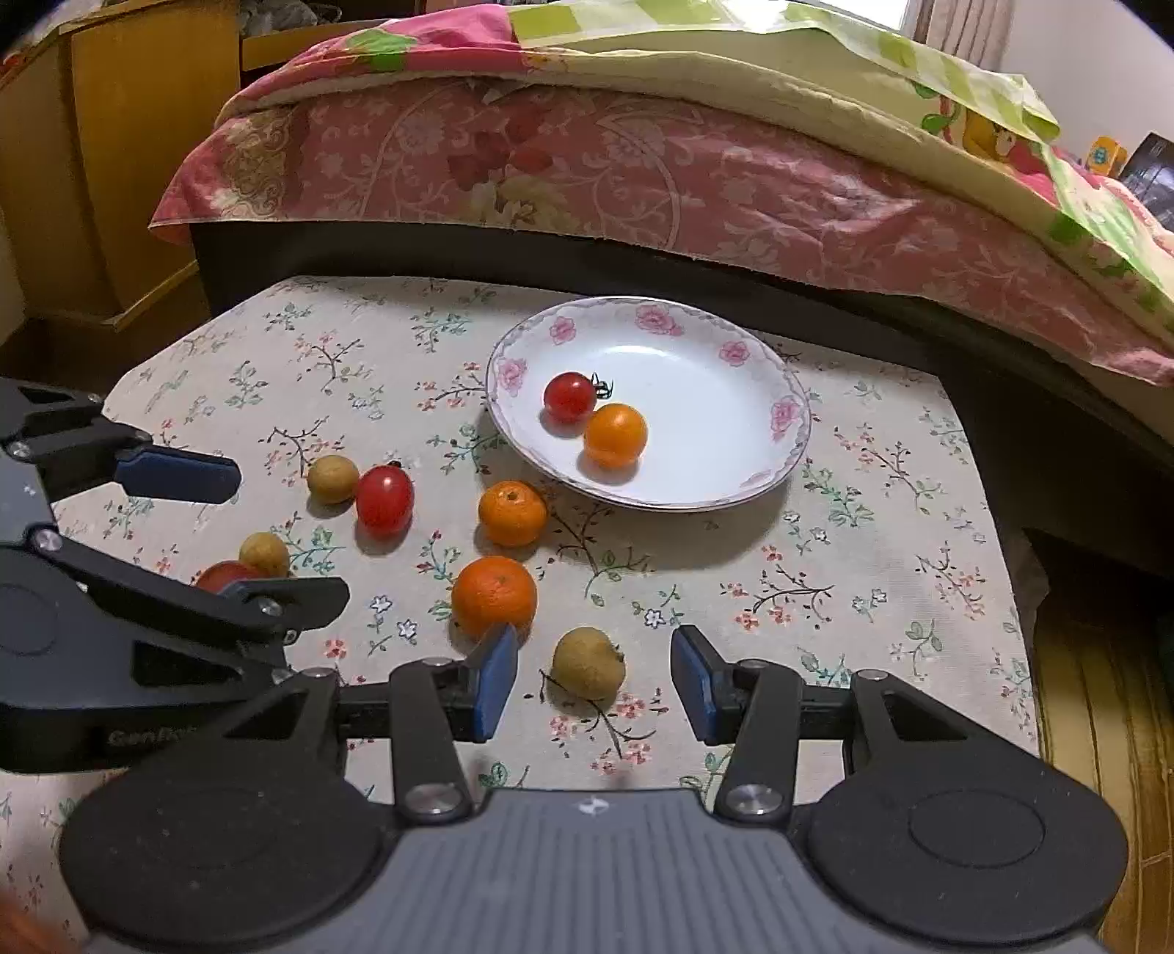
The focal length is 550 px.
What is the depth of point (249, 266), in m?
0.420
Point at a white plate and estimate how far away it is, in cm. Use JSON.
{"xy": [778, 468], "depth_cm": 26.8}
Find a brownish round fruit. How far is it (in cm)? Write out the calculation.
Location: (588, 663)
Opposite edges: (556, 647), (623, 680)
Size in pixels = √((623 - 556)² + (680 - 647)²) = 75 px
Real size ≈ 3.0 cm
Distance from the camera = focal length × real size / size in pixels = 550 × 3.0 / 75 = 22.0 cm
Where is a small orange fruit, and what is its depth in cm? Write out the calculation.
Location: (615, 435)
Opposite edges: (600, 471), (628, 405)
Size in pixels = √((628 - 600)² + (471 - 405)²) = 72 px
Real size ≈ 3.6 cm
Distance from the camera = focal length × real size / size in pixels = 550 × 3.6 / 72 = 27.5 cm
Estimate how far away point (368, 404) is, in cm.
31.7
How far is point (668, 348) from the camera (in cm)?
35.6
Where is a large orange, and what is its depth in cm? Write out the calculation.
Location: (492, 594)
Opposite edges: (450, 604), (536, 588)
Size in pixels = √((536 - 450)² + (604 - 588)²) = 87 px
Real size ≈ 3.7 cm
Distance from the camera = focal length × real size / size in pixels = 550 × 3.7 / 87 = 23.4 cm
